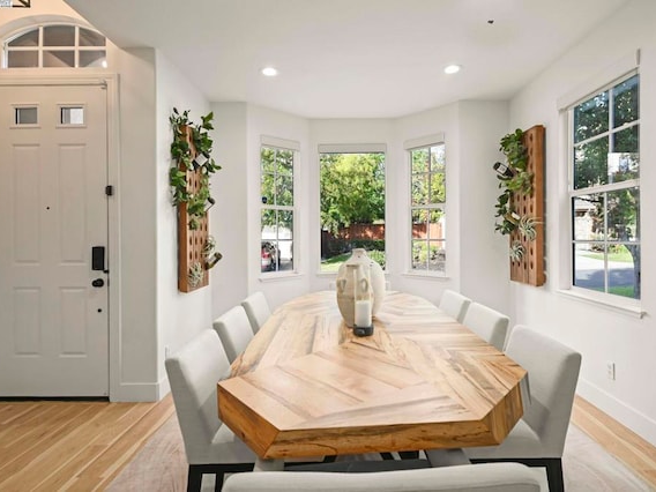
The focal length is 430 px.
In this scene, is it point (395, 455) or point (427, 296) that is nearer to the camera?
point (395, 455)

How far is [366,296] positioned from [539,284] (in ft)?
8.13

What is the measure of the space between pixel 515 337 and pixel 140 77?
10.3 ft

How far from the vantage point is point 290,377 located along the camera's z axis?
4.60 feet

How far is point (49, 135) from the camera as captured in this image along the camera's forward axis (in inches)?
132

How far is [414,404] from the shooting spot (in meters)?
1.17

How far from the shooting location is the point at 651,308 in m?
2.50

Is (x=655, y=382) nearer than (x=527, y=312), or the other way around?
(x=655, y=382)

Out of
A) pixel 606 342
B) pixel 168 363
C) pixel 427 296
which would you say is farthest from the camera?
pixel 427 296

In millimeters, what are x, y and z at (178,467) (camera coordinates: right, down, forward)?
(-782, 1158, 2281)

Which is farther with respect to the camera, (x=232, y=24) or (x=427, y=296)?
(x=427, y=296)

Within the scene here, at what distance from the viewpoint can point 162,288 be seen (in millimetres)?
3406

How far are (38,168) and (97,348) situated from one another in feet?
4.74

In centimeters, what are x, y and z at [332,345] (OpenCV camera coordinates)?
(2, 42, 180)

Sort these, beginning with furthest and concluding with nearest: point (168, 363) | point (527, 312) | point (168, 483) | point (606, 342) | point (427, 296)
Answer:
1. point (427, 296)
2. point (527, 312)
3. point (606, 342)
4. point (168, 483)
5. point (168, 363)

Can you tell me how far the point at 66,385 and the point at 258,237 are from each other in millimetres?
2251

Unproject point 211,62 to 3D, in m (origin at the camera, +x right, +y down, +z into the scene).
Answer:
(-0.97, -1.53, 3.63)

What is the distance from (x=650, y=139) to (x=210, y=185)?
12.6 ft

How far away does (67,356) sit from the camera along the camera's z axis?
3327 millimetres

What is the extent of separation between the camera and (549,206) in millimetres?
3758

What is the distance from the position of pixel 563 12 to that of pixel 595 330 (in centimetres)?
219

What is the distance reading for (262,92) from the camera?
4.38m

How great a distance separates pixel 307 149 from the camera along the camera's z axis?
5332mm
